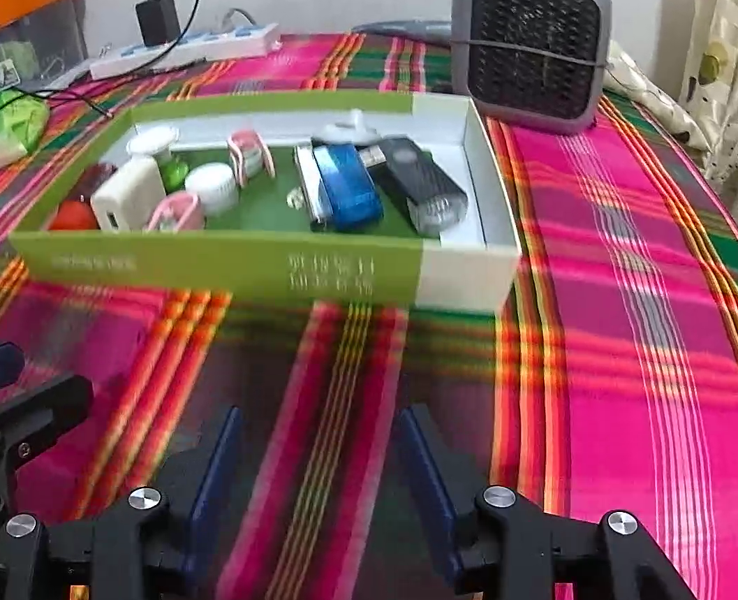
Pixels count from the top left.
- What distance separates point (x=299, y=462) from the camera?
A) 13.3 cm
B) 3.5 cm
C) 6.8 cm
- A)
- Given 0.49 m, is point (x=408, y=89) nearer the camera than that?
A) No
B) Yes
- B)
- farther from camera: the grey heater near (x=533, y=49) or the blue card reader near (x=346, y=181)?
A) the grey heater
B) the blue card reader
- A)
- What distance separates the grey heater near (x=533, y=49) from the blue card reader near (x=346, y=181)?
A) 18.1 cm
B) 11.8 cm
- A)
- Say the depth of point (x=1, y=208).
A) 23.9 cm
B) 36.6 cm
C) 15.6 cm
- A)
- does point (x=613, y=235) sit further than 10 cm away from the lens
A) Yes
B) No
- A)
